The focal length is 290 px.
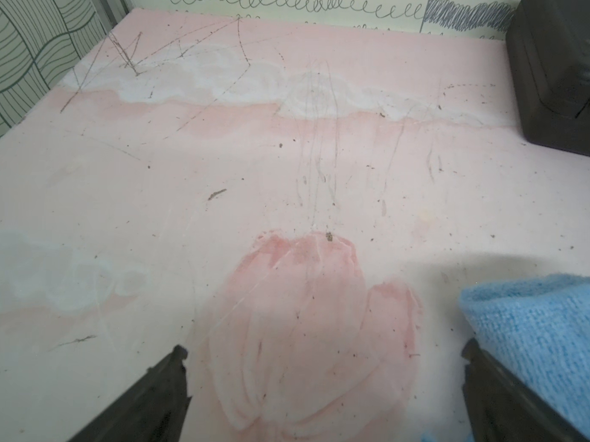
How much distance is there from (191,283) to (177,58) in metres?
0.245

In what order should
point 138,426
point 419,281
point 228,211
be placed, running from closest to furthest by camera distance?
point 138,426 < point 419,281 < point 228,211

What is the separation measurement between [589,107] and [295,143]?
0.216m

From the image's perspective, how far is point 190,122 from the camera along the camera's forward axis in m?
0.252

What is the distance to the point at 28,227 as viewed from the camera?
0.661 feet

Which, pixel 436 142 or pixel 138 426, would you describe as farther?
pixel 436 142

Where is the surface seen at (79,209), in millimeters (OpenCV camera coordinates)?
(-140, -8, 207)

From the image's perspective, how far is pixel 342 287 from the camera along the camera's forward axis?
165 mm

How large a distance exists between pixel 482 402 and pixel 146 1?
49.3 cm

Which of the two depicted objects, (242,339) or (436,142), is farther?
(436,142)

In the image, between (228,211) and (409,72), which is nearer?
(228,211)

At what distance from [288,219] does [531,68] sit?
0.800 feet

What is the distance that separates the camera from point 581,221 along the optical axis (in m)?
0.178

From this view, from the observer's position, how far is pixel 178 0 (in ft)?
1.206

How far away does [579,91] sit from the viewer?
0.570 feet

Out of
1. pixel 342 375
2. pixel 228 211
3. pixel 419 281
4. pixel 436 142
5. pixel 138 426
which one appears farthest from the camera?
pixel 436 142

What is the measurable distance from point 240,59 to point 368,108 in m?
0.149

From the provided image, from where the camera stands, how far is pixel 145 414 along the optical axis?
7.9 centimetres

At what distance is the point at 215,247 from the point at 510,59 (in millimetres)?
344

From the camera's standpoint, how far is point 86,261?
0.186 m

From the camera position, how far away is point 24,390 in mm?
151

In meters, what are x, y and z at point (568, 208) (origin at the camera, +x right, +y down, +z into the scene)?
(0.196, -0.008, 0.184)

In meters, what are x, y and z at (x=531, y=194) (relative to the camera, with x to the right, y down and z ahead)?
(0.175, -0.018, 0.192)
